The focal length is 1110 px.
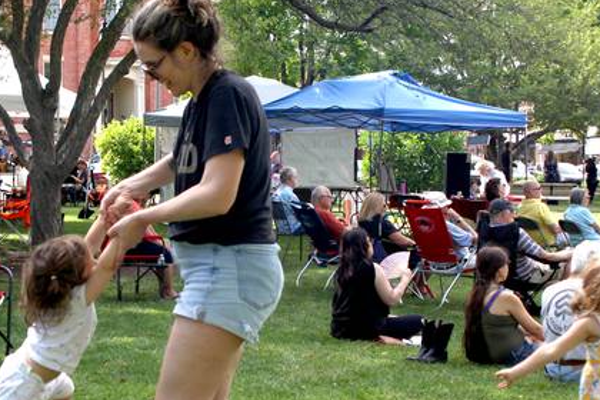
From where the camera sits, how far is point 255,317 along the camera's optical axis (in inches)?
124

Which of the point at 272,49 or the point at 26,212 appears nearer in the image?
the point at 26,212

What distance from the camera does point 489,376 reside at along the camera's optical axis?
754 cm

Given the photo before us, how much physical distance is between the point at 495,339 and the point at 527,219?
3496 millimetres

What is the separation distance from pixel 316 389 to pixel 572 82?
100 ft

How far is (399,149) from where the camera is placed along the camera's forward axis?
27.4m

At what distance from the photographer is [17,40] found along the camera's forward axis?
13.6 m

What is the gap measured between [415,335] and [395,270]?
1.37 meters

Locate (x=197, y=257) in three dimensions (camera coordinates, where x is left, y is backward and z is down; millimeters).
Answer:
(290, -3134, 164)

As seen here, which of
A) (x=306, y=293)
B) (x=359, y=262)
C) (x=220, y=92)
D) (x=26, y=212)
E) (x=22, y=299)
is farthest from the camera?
(x=26, y=212)

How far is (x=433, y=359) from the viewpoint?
26.2ft

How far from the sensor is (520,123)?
1510cm

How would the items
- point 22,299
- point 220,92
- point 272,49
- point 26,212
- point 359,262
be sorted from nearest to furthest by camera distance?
point 220,92 < point 22,299 < point 359,262 < point 26,212 < point 272,49

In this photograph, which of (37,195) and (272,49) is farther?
(272,49)

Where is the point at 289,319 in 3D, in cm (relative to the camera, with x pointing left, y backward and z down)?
(10, -999, 108)

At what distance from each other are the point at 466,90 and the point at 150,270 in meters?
19.6

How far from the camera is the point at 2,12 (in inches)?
673

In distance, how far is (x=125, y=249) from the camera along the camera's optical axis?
314 cm

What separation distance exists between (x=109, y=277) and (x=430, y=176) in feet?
79.8

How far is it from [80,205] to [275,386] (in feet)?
64.3

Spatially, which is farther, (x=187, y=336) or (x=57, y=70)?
(x=57, y=70)

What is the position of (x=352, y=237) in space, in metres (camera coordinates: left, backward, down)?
(-0.41, -8.77, 0.30)

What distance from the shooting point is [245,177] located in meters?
3.12
